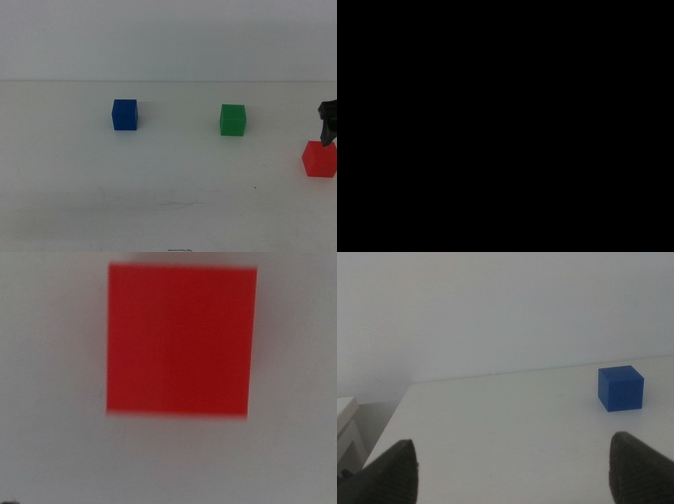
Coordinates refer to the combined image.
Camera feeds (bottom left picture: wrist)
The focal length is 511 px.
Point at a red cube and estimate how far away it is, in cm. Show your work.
Position in the image: (182, 339)
Edges: (177, 414), (182, 266)
Apparent size = √((182 - 177)² + (414 - 266)²) = 148 px
Real size ≈ 5.0 cm
Distance = focal length × real size / apparent size = 511 × 5.0 / 148 = 17.3 cm
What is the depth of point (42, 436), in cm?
23.3
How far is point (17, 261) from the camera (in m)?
0.219
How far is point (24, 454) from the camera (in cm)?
23.5
